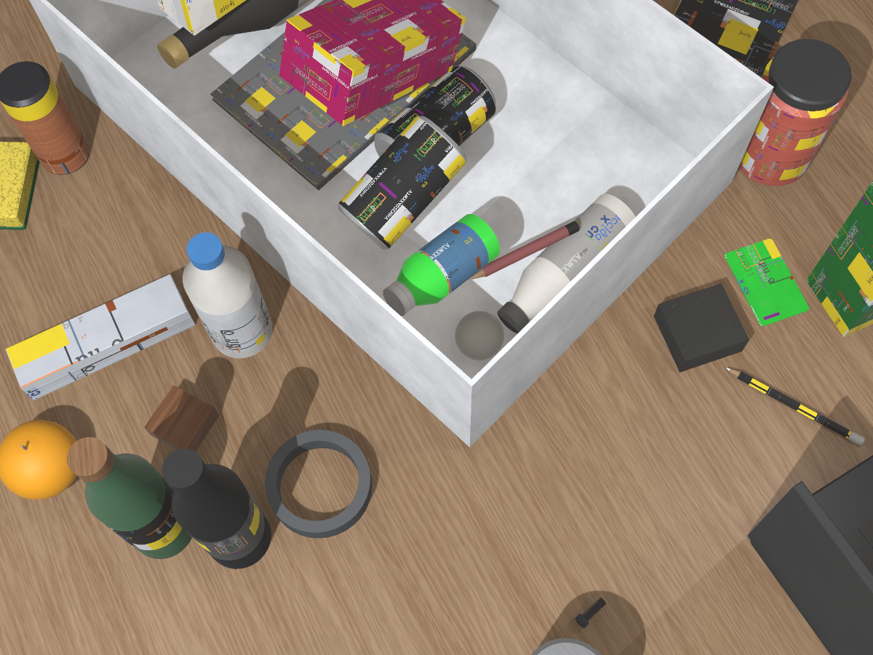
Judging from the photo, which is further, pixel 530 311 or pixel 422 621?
pixel 530 311

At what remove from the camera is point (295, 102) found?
1203 millimetres

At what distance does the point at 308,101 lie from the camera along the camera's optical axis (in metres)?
1.204

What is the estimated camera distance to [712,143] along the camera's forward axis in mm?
993

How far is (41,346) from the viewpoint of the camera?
3.521 ft

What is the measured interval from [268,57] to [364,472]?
48.8cm

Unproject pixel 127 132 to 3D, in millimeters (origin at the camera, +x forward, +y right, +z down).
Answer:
(1204, -333, -210)

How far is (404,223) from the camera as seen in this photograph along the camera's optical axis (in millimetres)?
1073

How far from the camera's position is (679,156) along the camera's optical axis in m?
1.182

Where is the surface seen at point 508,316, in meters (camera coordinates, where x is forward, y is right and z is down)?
(1.073, 0.069, -0.010)

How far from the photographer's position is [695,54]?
105.8cm

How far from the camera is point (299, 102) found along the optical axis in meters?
1.204

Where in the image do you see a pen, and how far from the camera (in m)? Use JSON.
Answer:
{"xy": [527, 249], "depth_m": 1.075}

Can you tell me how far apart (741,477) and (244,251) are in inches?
21.32

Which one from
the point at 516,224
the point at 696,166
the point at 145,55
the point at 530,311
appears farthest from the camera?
the point at 145,55

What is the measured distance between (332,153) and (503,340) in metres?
0.282

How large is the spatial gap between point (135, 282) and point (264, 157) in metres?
0.190
